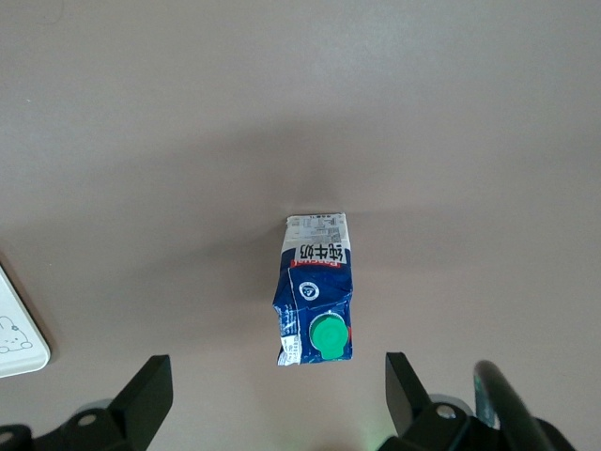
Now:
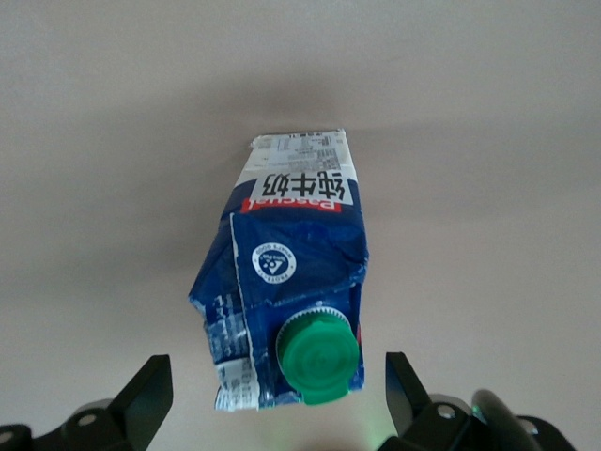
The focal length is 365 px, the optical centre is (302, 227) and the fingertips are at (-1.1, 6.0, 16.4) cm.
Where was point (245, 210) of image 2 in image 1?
[293, 266]
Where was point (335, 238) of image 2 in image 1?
[337, 280]
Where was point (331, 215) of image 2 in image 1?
[335, 269]
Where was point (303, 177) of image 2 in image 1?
[321, 247]
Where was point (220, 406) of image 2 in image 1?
[280, 362]
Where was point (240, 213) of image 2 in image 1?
[291, 267]
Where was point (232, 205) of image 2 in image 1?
[285, 262]
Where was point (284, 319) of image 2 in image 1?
[313, 317]
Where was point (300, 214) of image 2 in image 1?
[320, 268]
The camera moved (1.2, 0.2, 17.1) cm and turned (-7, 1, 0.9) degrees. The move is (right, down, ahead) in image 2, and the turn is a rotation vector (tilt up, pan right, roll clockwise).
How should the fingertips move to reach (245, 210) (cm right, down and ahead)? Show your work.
In image 1: (293, 266)
Lens distortion: small
With the camera's turn undone = (293, 266) rotated by (7, -1, -0.9) degrees = (287, 221)
Parallax in x = 287 − 245 = 42 px
Pixels from centre = 287 − 302 = -15 px
Depth = (focal length × move right − pixels from centre × move ahead) ÷ parallax = (365 × 1.2 − (-15) × 17.1) ÷ 42 = (438 − (-256.5)) ÷ 42 = 694.5 ÷ 42 = 16.5 cm
Right of the camera = (x − centre x) × depth ÷ focal length = (245 − 302) × 16.5 ÷ 365 = -2.6 cm
Down from the camera = (y − centre y) × depth ÷ focal length = (210 − 227) × 16.5 ÷ 365 = -0.8 cm
Offset = (right, down, depth) − fingertips = (-2.6, -0.8, 16.5) − (-1.1, 6.0, 16.4) = (-1.5, -6.8, 0.1) cm
Between the fingers? no
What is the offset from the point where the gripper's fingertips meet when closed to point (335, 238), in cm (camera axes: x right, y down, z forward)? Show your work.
In image 1: (337, 280)
Lens distortion: small
With the camera's turn undone = (337, 280) rotated by (7, -1, -0.9) degrees = (331, 234)
Parallax in x = 331 − 335 = -4 px, too small to triangulate
Depth by eye ≈ 14.7 cm
Right of the camera = (x − centre x) × depth ÷ focal length = (335 − 302) × 14.7 ÷ 365 = 1.3 cm
Down from the camera = (y − centre y) × depth ÷ focal length = (238 − 227) × 14.7 ÷ 365 = 0.4 cm
Offset = (right, down, depth) − fingertips = (1.3, 0.4, 14.7) − (-1.1, 6.0, 16.4) = (2.4, -5.6, -1.7) cm
Between the fingers? no
